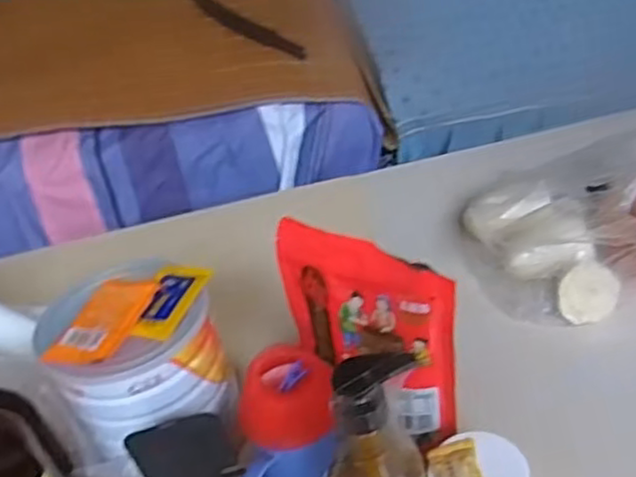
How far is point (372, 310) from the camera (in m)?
0.531
